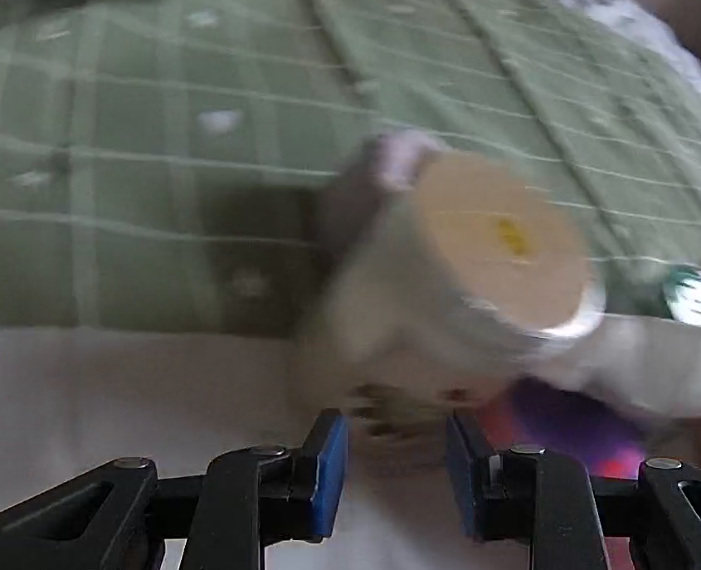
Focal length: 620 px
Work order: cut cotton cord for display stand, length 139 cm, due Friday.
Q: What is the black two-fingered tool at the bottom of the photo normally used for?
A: It is used for gripping and picking up objects.
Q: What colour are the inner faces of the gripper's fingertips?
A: Blue
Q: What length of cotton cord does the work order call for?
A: The work order calls for 139 cm of cotton cord.
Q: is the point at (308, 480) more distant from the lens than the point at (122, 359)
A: no
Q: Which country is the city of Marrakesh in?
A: Marrakesh is in Morocco.
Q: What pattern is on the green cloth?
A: A grid of pale and dark lines
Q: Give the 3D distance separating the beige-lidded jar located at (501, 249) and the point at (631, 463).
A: ~130 millimeters
